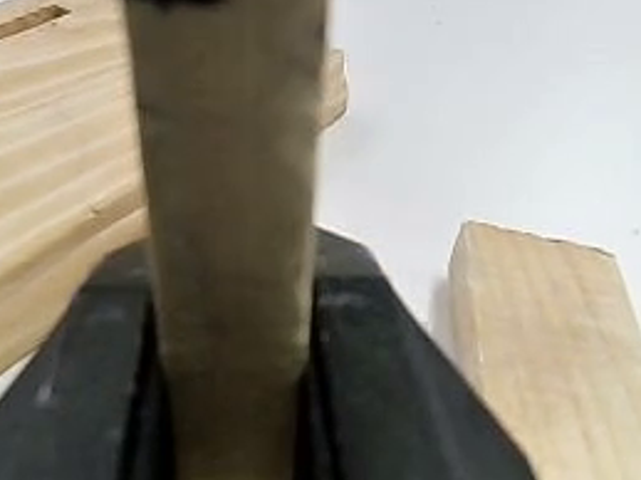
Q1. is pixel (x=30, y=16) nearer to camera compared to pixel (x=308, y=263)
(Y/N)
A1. N.

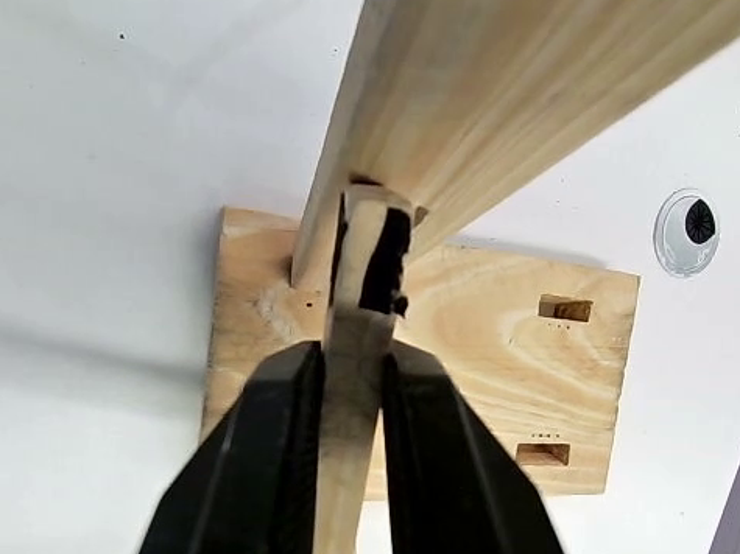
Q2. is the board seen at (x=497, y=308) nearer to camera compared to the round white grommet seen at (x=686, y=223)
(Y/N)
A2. Y.

